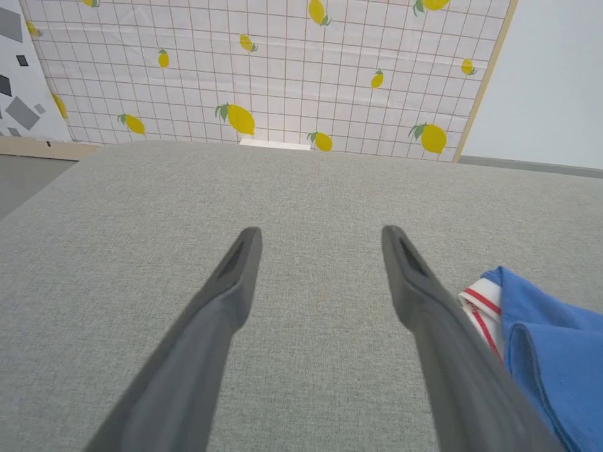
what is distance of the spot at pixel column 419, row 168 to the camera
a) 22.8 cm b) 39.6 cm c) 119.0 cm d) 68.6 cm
b
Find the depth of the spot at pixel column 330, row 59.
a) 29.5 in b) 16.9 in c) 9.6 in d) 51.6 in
a
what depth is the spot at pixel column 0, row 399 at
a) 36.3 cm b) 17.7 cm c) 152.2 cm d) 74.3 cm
b
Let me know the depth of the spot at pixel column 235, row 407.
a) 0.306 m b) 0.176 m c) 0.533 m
b
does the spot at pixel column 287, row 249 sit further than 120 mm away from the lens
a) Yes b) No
a
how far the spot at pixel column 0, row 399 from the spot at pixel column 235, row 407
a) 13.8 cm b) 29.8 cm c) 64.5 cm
a
